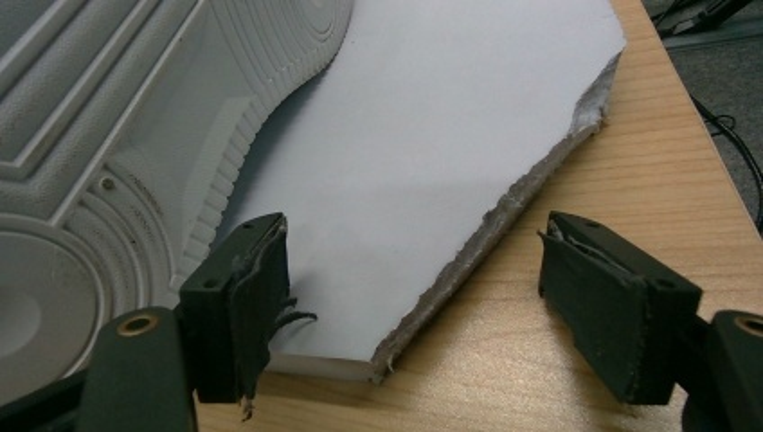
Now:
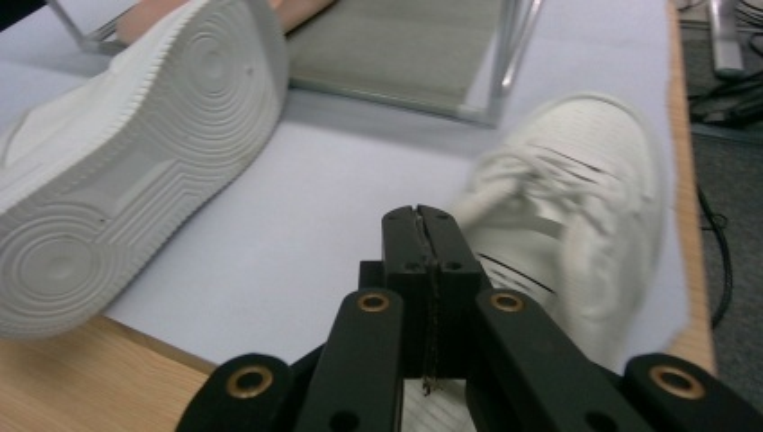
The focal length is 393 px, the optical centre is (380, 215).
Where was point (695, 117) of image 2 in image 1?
[664, 33]
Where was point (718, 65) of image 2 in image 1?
out of view
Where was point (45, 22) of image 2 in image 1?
out of view
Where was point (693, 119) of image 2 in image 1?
[663, 36]
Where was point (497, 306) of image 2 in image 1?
on the gripper
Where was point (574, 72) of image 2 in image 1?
out of view
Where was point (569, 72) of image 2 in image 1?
out of view
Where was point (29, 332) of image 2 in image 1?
out of view
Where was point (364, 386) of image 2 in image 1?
on the gripper
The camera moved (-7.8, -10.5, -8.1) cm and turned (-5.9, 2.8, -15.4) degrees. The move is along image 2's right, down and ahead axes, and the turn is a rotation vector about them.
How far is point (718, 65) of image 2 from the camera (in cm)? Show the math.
Same point in image 1: out of view, so can't triangulate
Depth by eye ≈ 127.2 cm
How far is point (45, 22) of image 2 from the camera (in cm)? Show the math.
Same point in image 1: out of view, so can't triangulate
Depth by eye ≈ 51.4 cm
